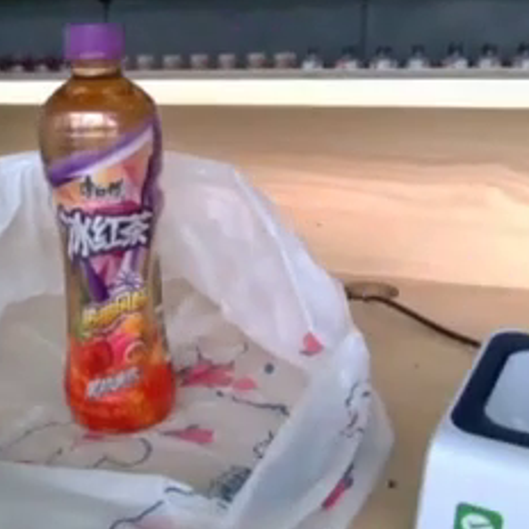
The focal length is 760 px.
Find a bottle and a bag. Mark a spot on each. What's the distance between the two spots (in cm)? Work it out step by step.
Bottle: at (108, 238), depth ≈ 39.1 cm
Bag: at (240, 511), depth ≈ 33.0 cm
Gap across the image ≈ 14.1 cm
Depth gap = 39.1 - 33.0 = 6.1 cm
Distance = sqrt(gap across the image^2 + depth gap^2) = sqrt(14.1^2 + 6.1^2) = 15.4 cm
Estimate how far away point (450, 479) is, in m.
0.312
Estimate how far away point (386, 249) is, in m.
0.655
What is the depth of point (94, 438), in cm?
42.8
